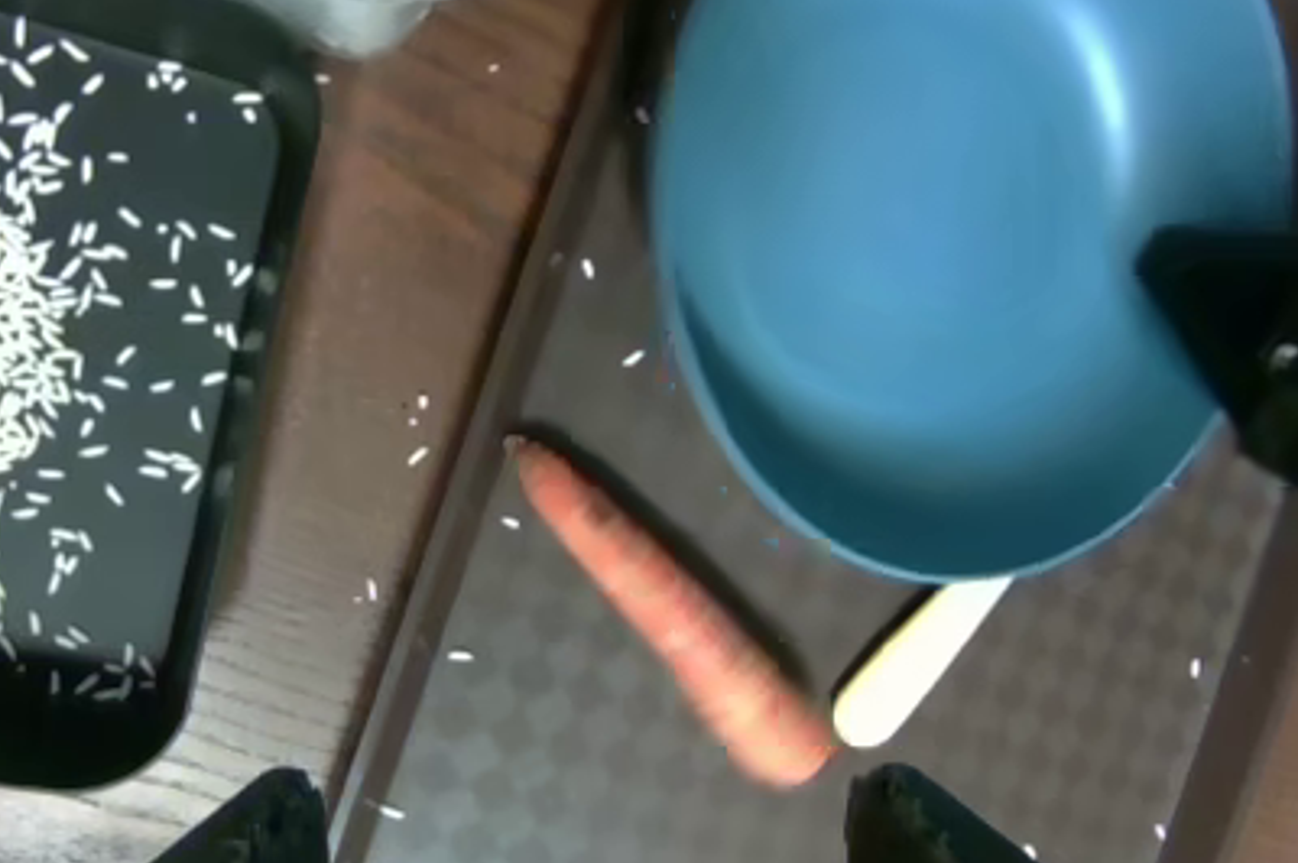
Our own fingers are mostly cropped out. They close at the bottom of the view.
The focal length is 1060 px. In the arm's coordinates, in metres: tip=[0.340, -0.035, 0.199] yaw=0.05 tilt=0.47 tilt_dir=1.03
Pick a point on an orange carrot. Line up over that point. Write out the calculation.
Orange carrot: at (777, 738)
Where the gripper would land: (371, 517)
Error right in the image ≈ 0.121 m
Error up in the image ≈ -0.069 m
Image right, in the arm's axes = (cos(yaw), sin(yaw)) = (cos(0.05), sin(0.05)) = (0.999, 0.050)
Image up, in the arm's axes = (-sin(yaw), cos(yaw)) = (-0.050, 0.999)
Move = error right × image right + error up × image up = 0.121 × (0.999, 0.050) + (-0.069) × (-0.050, 0.999) = (0.124, -0.063) m
Goal = tip + move = (0.340, -0.035) + (0.124, -0.063) = (0.464, -0.098) m
Length of the move = √(0.124² + (-0.063)²) = 0.139 m
Lined up before moving (within 0.02 m)? 0.139 ≥ 0.02, so no
